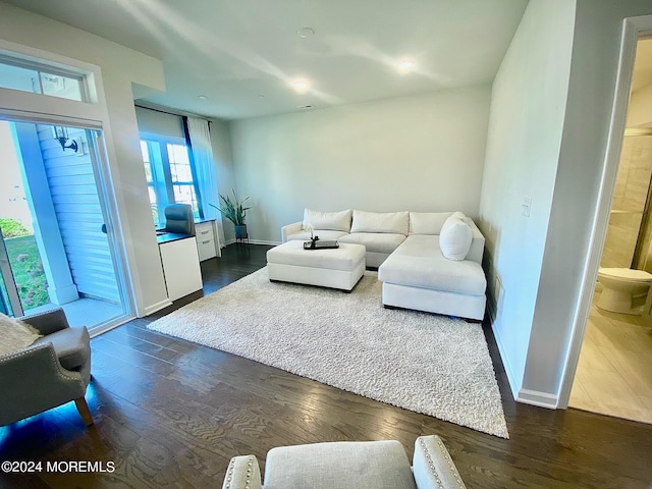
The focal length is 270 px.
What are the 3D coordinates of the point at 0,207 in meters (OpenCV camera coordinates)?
(-2.76, -0.32, 2.27)

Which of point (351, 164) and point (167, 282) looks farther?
point (351, 164)

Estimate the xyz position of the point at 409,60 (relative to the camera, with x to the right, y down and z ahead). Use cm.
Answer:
(89, -197, 285)

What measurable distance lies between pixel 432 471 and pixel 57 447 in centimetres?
191

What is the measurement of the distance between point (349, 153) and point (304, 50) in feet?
7.39

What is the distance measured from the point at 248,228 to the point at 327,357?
440 cm

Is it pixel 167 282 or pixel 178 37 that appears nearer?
pixel 178 37

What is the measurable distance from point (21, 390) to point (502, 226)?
3.45 meters

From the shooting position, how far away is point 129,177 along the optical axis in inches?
104

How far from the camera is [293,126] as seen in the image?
16.4 feet

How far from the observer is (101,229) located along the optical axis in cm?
268

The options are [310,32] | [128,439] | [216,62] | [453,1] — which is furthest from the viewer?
[216,62]

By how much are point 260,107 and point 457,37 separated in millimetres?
3157

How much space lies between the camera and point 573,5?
122cm

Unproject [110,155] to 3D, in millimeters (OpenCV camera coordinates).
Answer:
(-1985, -821, 2457)

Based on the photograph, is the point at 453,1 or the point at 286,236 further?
the point at 286,236

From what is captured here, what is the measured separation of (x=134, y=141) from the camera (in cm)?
265

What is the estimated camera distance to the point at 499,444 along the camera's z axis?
137 centimetres

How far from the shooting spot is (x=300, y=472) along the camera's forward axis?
84 cm

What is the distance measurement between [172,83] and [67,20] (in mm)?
1283

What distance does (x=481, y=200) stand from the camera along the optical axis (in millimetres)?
3945

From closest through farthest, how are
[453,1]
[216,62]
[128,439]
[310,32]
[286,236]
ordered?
1. [128,439]
2. [453,1]
3. [310,32]
4. [216,62]
5. [286,236]

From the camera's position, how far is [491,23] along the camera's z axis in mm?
2189
